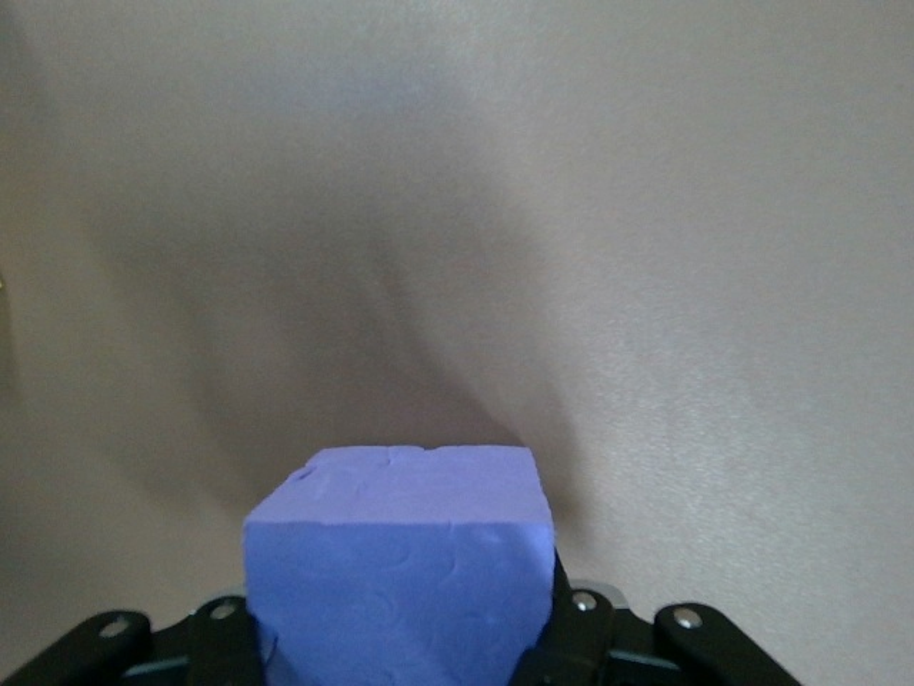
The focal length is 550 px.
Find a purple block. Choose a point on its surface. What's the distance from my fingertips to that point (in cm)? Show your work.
Where the fingertips would meet: at (424, 546), depth ≈ 16.4 cm
Purple block: at (397, 563), depth ≈ 10.2 cm
Ahead = object depth − fingertip depth = 10.2 − 16.4 = -6.2 cm
Right of the fingertips ≈ -0.1 cm
Down from the fingertips ≈ -1.9 cm
Total distance = √(ahead² + right² + down²) = √((-6.2)² + (-0.1)² + (-1.9)²) = 6.5 cm
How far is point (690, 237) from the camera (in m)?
0.15
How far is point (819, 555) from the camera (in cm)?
15.4
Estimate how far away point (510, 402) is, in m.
0.16
